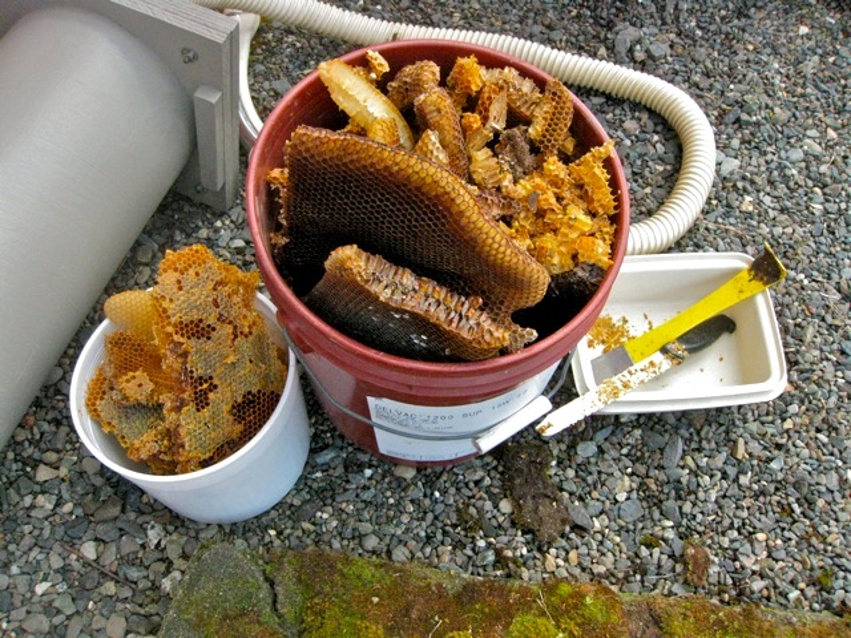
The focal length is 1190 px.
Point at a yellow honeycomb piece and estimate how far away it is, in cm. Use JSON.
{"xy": [188, 366], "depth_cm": 96.4}
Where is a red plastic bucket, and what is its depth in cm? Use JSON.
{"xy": [398, 383], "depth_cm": 86.4}
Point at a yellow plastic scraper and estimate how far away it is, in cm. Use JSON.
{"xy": [658, 339], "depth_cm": 112.9}
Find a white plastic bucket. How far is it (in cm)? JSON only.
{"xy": [225, 477], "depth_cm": 96.3}
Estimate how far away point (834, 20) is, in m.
1.45
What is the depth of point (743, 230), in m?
1.27
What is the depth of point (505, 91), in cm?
91.5
